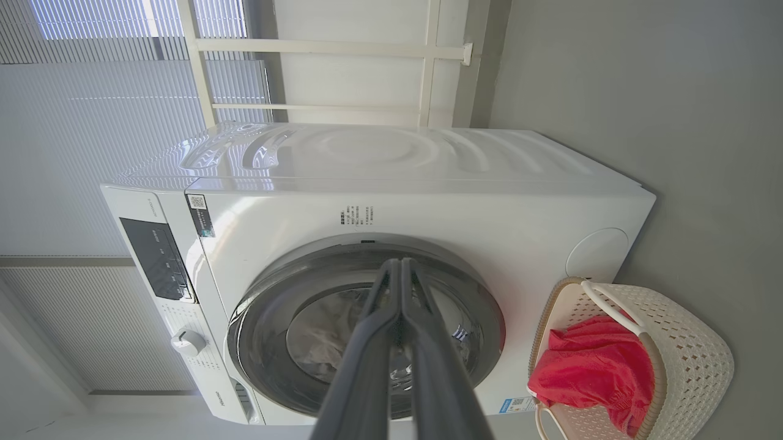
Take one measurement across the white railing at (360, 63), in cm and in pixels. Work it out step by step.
Physical size ≈ 88.0 cm
Edges: (191, 63), (469, 63)
Size in pixels = 469 − 191 = 278 px
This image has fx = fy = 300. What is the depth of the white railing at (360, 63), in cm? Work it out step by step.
Depth = focal length × physical size / size in pixels = 300 × 88.0 / 278 = 95.0 cm
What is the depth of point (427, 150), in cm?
54.9
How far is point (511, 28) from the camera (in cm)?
85.1
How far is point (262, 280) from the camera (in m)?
0.42
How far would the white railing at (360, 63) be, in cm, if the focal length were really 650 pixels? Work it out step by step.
Depth = focal length × physical size / size in pixels = 650 × 88.0 / 278 = 205.8 cm
